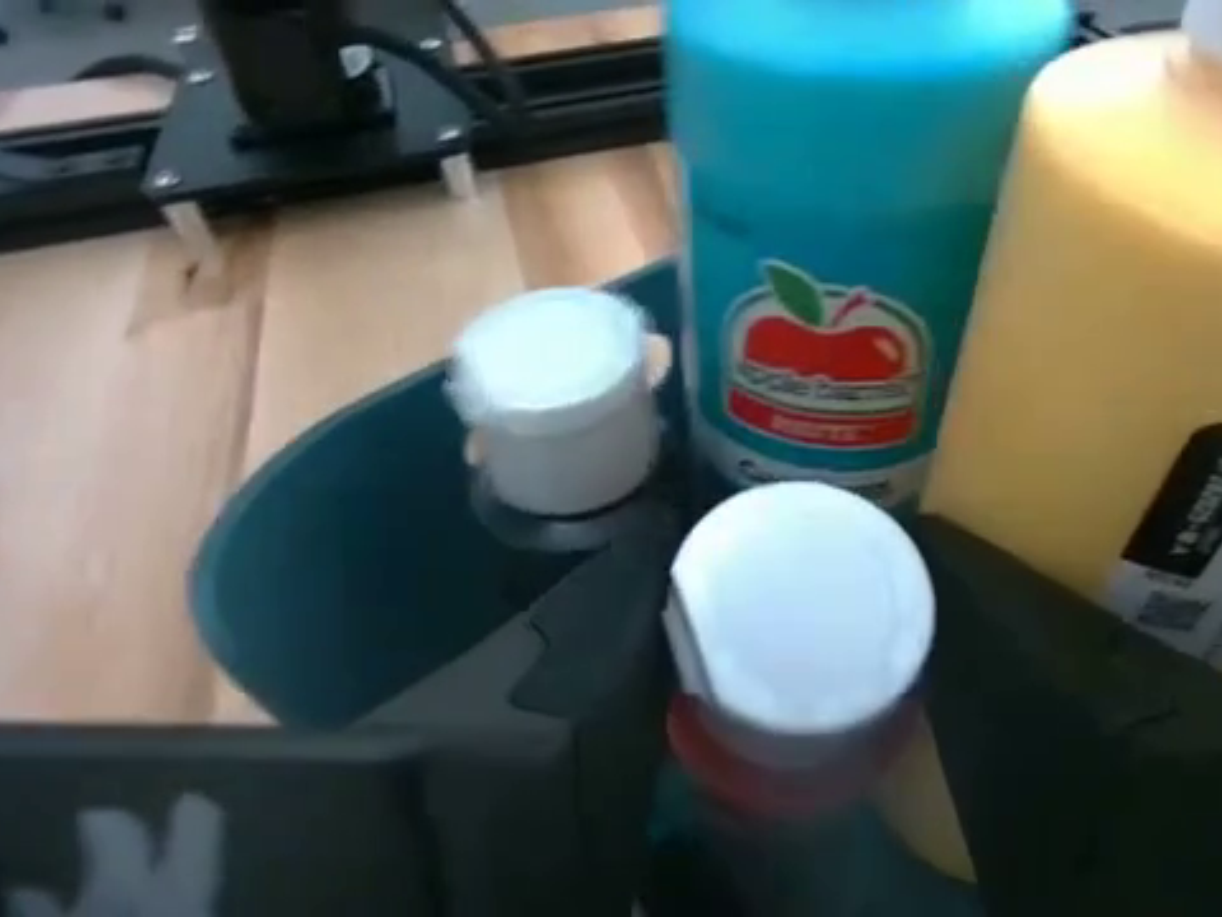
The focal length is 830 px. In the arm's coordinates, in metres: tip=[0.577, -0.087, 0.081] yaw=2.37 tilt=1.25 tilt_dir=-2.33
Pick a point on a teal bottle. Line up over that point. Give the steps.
Teal bottle: pixel (849, 230)
Where the gripper would land: (793, 869)
Gap right in the picture ≈ 0.004 m
Gap up in the picture ≈ 0.018 m
Picture right, in the arm's axes = (cos(yaw), sin(yaw)) = (cos(2.37), sin(2.37)) = (-0.717, 0.697)
Picture up, in the arm's axes = (-sin(yaw), cos(yaw)) = (-0.697, -0.717)
Move = gap right * picture right + gap up * picture up = 0.004 * (-0.717, 0.697) + 0.018 * (-0.697, -0.717) = (-0.015, -0.010) m
Target = tip + move = (0.577, -0.087) + (-0.015, -0.010) = (0.562, -0.097) m
Distance to move = sqrt((-0.015)^2 + (-0.010)^2) = 0.018 m
Already lined up (within 0.02 m)? 0.018 < 0.02, so yes
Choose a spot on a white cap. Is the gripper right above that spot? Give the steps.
White cap: pixel (795, 612)
Where the gripper would land: (793, 869)
Gap right in the picture ≈ -0.003 m
Gap up in the picture ≈ -0.018 m (measured in the arm's xy plane; from this camera angle, the point appears above the landing spot)
Picture right, in the arm's axes = (cos(yaw), sin(yaw)) = (cos(2.37), sin(2.37)) = (-0.717, 0.697)
Picture up, in the arm's axes = (-sin(yaw), cos(yaw)) = (-0.697, -0.717)
Move = gap right * picture right + gap up * picture up = -0.003 * (-0.717, 0.697) + (-0.018) * (-0.697, -0.717) = (0.015, 0.011) m
Target = tip + move = (0.577, -0.087) + (0.015, 0.011) = (0.592, -0.076) m
Distance to move = sqrt(0.015^2 + 0.011^2) = 0.019 m
Lined up (within 0.02 m)? 0.019 < 0.02, so yes
